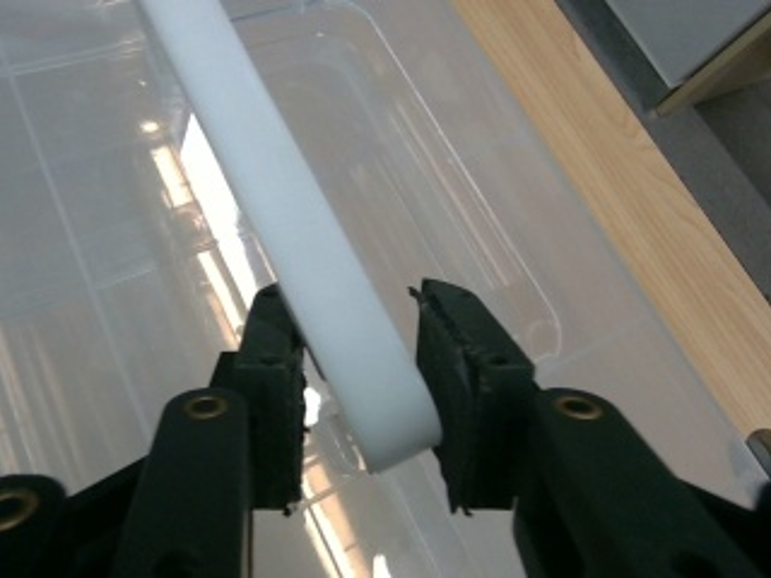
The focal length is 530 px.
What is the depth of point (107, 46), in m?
0.350
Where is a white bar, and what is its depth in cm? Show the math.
Location: (290, 217)
Edges: (258, 237), (327, 203)
Size in the image = sqrt((327 - 258)^2 + (237 - 203)^2) = 77 px
True size ≈ 1.4 cm
Depth = focal length * true size / size in the image = 530 * 1.4 / 77 = 9.6 cm
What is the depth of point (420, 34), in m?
0.416
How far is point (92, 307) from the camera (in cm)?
28.8
